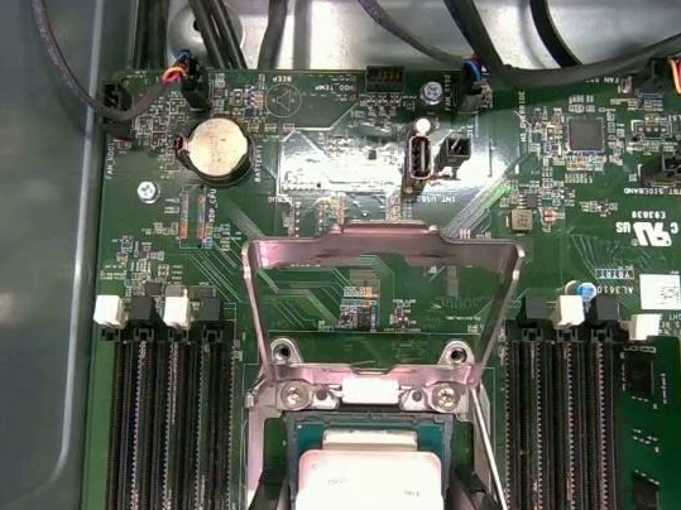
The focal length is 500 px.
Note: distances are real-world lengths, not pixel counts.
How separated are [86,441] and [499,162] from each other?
16.1 cm

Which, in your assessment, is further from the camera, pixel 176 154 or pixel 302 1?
pixel 302 1

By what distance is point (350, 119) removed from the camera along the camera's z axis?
0.560ft

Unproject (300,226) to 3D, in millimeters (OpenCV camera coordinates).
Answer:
(-13, -9, 166)

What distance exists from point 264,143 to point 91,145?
0.06m

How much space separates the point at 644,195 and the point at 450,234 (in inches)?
2.62

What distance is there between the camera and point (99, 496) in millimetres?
152

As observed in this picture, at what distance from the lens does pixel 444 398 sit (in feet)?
0.50

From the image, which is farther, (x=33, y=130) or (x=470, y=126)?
(x=470, y=126)

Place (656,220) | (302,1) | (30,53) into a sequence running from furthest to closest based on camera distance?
(302,1) > (656,220) > (30,53)

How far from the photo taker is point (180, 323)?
14.4 cm

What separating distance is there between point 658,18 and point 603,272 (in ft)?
0.34

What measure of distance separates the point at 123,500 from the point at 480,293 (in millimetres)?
130

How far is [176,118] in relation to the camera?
171 millimetres

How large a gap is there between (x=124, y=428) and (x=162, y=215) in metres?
0.07

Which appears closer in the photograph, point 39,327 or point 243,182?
point 39,327

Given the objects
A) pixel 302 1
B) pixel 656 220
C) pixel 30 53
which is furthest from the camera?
pixel 302 1

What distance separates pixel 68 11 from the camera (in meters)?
0.15

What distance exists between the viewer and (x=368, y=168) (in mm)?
168

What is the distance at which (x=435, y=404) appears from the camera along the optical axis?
0.499 feet

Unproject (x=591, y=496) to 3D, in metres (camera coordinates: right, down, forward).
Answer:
(0.077, 0.074, 0.149)

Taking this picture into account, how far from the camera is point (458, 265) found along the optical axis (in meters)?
0.16

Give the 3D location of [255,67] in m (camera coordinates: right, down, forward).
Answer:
(-0.032, -0.070, 0.190)
